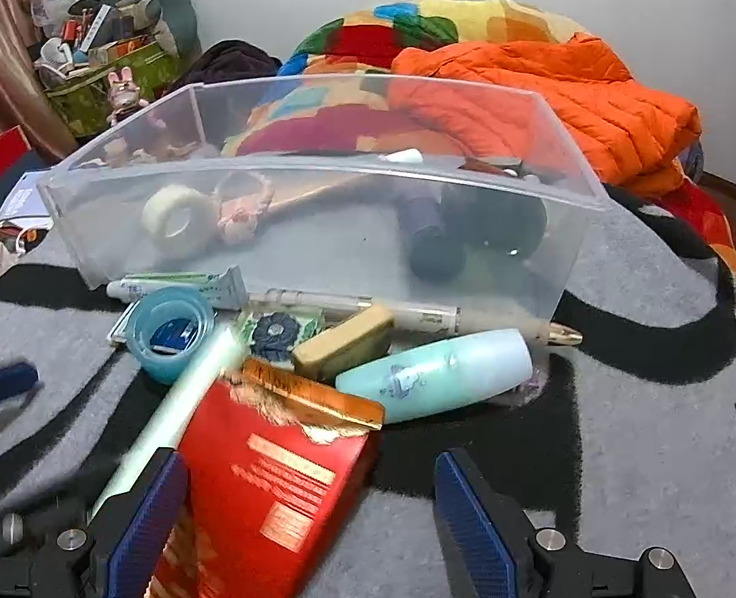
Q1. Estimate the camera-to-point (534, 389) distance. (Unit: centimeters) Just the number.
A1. 15.6

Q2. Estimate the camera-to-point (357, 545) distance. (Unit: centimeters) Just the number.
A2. 11.1

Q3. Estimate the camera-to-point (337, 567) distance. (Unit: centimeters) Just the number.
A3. 10.6

